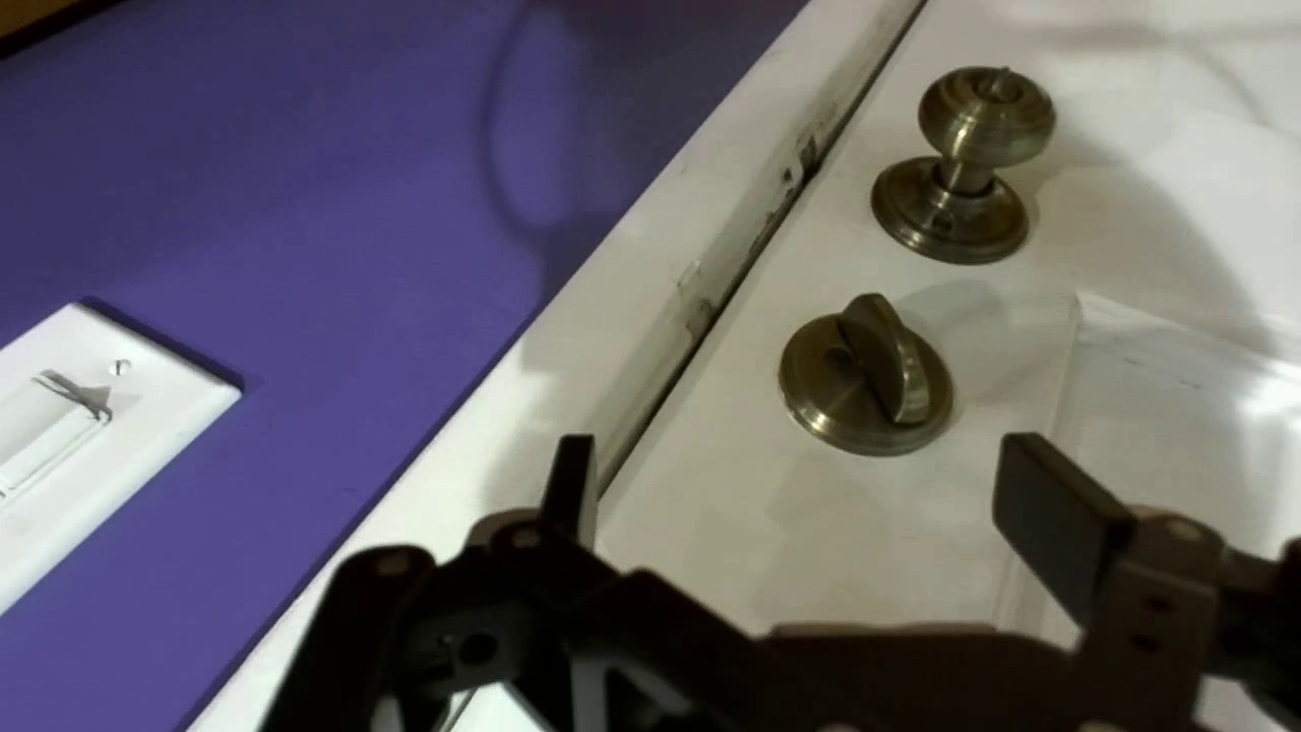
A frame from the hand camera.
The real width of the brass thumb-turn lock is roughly 6.1 cm.
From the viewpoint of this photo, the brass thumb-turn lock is 26.2 cm away.
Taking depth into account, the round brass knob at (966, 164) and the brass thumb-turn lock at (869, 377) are 10.4 cm apart.
